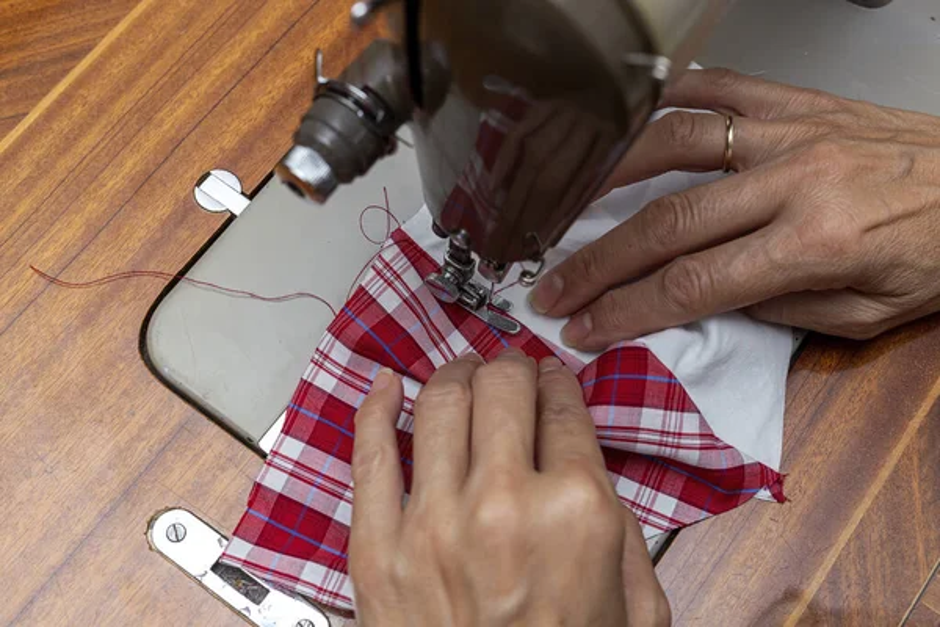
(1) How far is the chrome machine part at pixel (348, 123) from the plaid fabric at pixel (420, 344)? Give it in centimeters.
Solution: Somewhere around 13.7 cm.
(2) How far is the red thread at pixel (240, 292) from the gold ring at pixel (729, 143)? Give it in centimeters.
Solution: Somewhere around 18.5 cm.
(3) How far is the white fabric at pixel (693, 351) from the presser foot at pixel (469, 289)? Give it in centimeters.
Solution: Somewhere around 8.4 cm.
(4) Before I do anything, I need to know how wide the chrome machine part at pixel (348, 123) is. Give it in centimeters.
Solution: Just about 2.5 cm.
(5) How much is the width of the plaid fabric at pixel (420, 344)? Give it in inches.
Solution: Approximately 6.9 in.
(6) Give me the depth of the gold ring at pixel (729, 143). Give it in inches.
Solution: Its depth is about 17.7 in.
